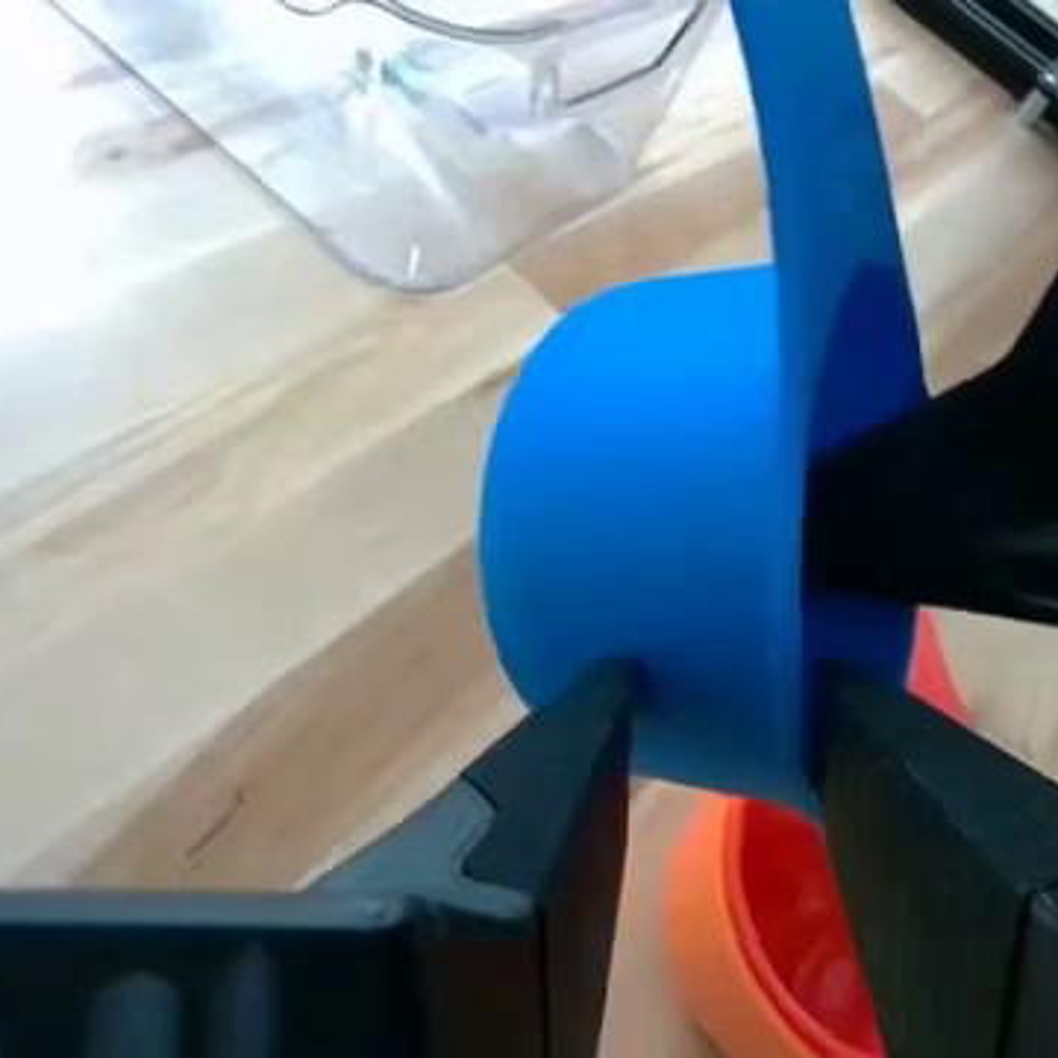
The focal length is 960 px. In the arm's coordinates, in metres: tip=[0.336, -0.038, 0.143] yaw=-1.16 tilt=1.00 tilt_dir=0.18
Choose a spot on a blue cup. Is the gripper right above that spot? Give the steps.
Blue cup: at (653, 574)
Where the gripper would land: (731, 702)
Gap right in the image ≈ -0.011 m
Gap up in the image ≈ 0.012 m
Image right, in the arm's axes = (cos(yaw), sin(yaw)) = (cos(-1.16), sin(-1.16)) = (0.399, -0.917)
Image up, in the arm's axes = (-sin(yaw), cos(yaw)) = (0.917, 0.399)
Move = gap right × image right + gap up × image up = -0.011 × (0.399, -0.917) + 0.012 × (0.917, 0.399) = (0.007, 0.015) m
Goal = tip + move = (0.336, -0.038) + (0.007, 0.015) = (0.343, -0.023) m
Length of the move = √(0.007² + 0.015²) = 0.017 m
Lined up (within 0.02 m)? 0.017 < 0.02, so yes
